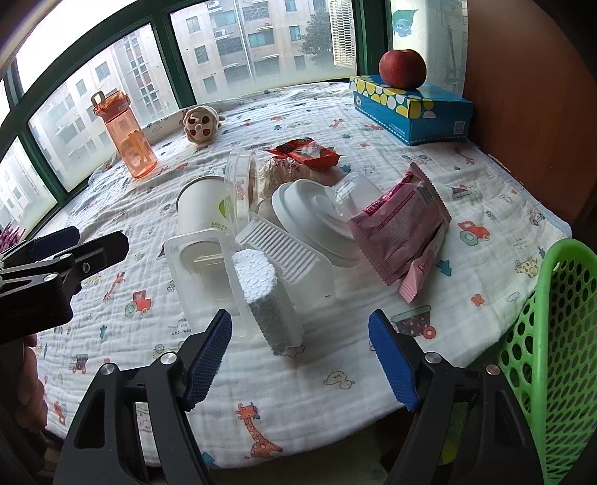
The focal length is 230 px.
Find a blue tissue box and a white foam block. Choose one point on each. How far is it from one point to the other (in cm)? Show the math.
Blue tissue box: pixel (410, 107), depth: about 26.0 cm
White foam block: pixel (266, 298), depth: about 11.9 cm
Gap across the image: about 30.3 cm
Depth gap = 26.0 - 11.9 = 14.1 cm
Straight-line distance = sqrt(gap across the image^2 + depth gap^2) = sqrt(30.3^2 + 14.1^2) = 33.4 cm
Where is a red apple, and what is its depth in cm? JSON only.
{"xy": [403, 69], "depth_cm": 25.7}
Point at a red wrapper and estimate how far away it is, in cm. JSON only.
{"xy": [304, 151], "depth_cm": 28.4}
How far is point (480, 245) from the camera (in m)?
0.186
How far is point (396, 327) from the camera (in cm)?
16.0
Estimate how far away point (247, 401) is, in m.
0.141
